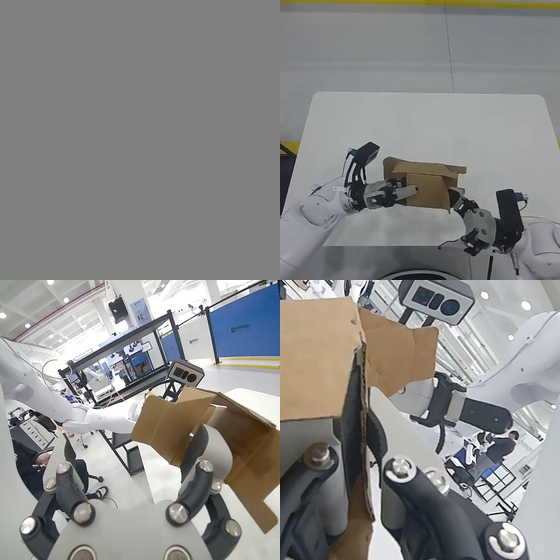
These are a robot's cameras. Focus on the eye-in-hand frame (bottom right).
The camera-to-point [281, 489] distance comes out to 79 millimeters.
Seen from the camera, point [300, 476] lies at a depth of 83 millimeters.
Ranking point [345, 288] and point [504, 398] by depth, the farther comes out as point [345, 288].
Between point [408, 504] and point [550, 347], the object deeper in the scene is point [550, 347].
